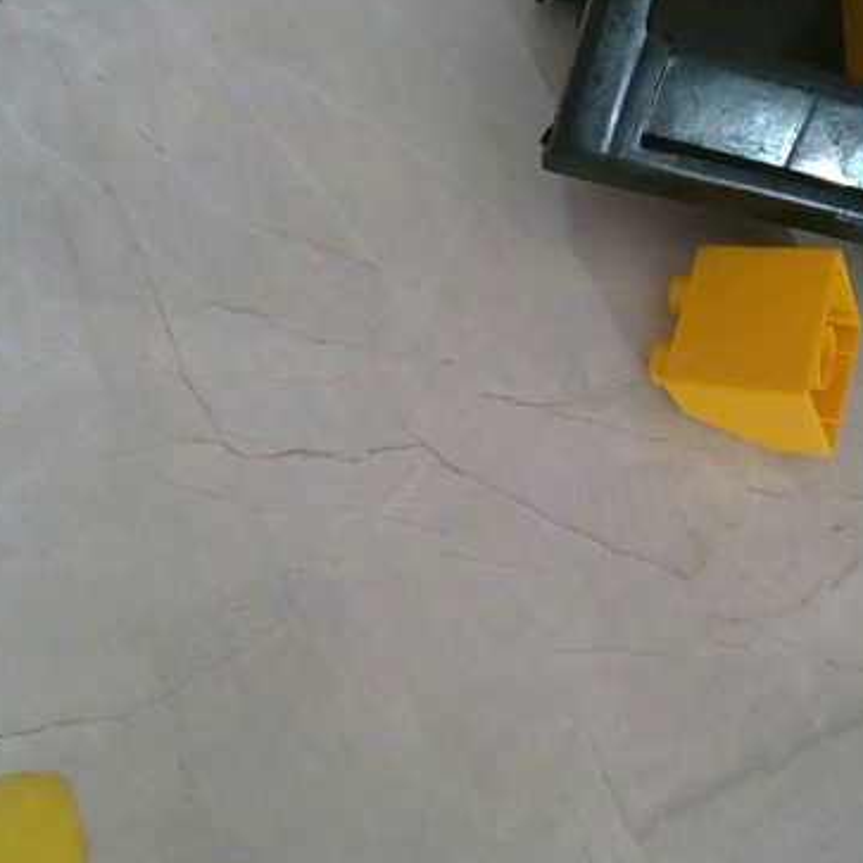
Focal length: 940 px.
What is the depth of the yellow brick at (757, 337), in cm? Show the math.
Actual span: about 3.9 cm
Endpoints: (739, 436), (774, 245)
Span in the image = sqrt((774 - 739)^2 + (436 - 245)^2) = 194 px
Depth = focal length * actual span / span in the image = 940 * 3.9 / 194 = 18.9 cm
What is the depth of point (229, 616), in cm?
16.5
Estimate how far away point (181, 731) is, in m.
0.160
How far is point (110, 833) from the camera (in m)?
0.154
